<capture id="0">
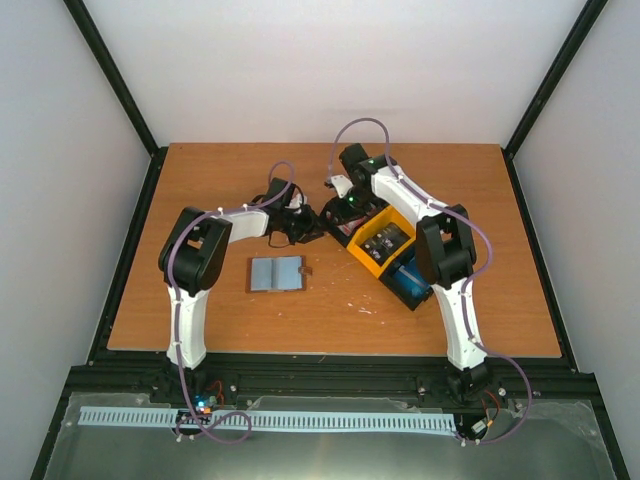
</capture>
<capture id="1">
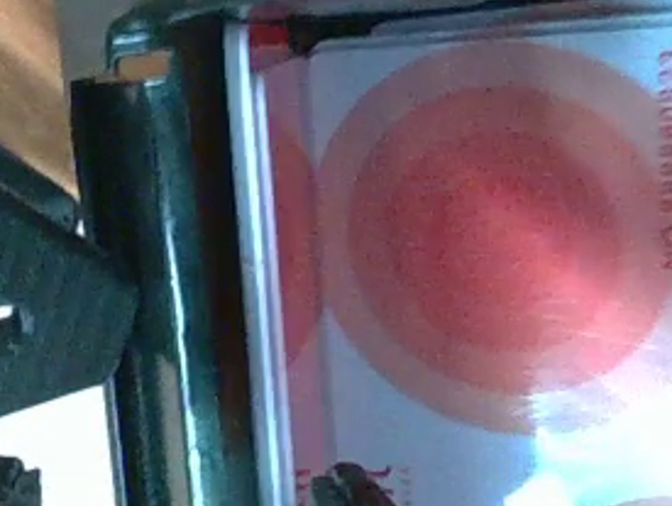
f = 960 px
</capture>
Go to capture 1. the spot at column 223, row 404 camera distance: 113mm.
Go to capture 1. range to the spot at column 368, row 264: 142mm.
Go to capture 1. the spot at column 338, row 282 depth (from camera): 144mm.
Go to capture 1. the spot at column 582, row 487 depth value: 139mm.
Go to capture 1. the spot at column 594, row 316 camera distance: 134mm.
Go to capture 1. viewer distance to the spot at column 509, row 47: 129mm.
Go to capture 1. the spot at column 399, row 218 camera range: 139mm.
